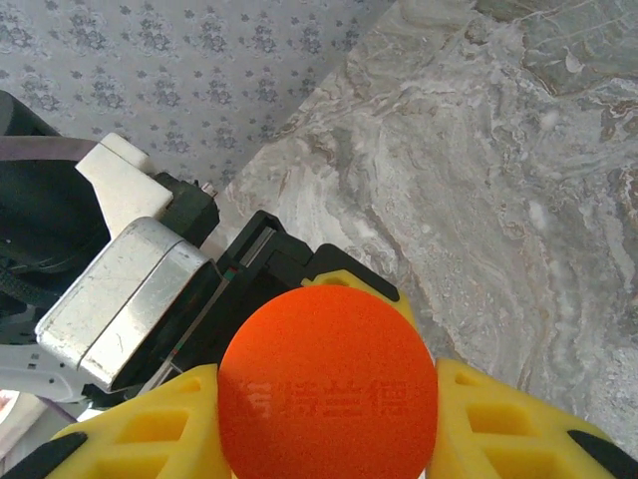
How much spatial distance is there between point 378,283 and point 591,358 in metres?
0.262

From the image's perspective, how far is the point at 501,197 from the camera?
409mm

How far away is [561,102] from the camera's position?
0.410m

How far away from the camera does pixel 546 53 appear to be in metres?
0.442

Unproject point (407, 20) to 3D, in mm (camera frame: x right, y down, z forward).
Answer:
(136, -343, 604)

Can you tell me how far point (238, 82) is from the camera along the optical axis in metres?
0.673

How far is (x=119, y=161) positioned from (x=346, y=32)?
696mm

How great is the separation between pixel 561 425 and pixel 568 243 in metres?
0.349

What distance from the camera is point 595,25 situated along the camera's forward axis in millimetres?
422

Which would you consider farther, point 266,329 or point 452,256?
point 452,256

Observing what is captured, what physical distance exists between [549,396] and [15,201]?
14.99 inches

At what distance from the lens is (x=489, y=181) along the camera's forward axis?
1.390 feet

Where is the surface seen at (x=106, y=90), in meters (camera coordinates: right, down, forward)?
(-0.326, -0.227, 0.586)

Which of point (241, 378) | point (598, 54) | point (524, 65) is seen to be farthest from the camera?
point (524, 65)

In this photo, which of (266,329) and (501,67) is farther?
(501,67)

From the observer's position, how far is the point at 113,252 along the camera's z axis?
100 millimetres

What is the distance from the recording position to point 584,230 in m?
0.352
